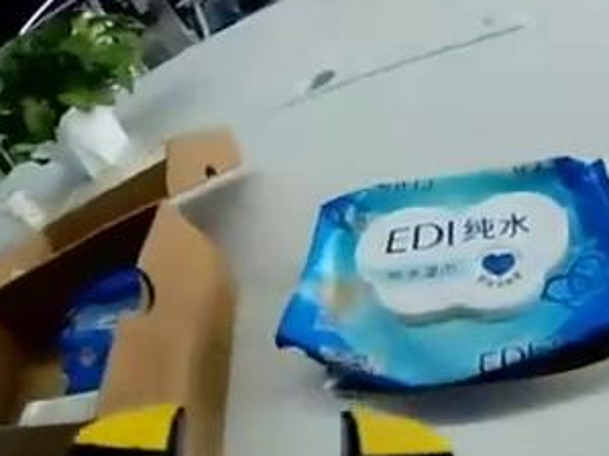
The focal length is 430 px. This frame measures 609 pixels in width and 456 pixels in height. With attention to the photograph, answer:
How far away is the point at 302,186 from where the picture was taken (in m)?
0.36

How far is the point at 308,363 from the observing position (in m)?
0.24

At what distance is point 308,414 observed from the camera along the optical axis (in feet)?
0.70

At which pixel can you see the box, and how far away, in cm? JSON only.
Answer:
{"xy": [131, 338], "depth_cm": 19.3}

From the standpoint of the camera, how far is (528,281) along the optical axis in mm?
166

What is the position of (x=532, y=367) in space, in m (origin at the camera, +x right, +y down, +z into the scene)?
(0.094, 0.057, 0.152)

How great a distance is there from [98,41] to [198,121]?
0.23 m

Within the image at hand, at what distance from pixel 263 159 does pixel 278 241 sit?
0.13 meters

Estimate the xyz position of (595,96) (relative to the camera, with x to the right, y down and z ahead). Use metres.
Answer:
(0.219, -0.093, 0.255)

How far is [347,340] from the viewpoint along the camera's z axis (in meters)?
0.19

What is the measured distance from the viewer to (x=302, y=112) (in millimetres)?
462

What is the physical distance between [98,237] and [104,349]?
0.282 feet

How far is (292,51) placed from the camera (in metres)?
0.63

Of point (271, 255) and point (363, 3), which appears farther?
point (363, 3)

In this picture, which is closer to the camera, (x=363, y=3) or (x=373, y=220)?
(x=373, y=220)

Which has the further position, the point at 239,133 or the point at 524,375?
the point at 239,133

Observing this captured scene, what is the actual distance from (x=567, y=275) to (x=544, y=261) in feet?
0.04

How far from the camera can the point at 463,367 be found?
160mm
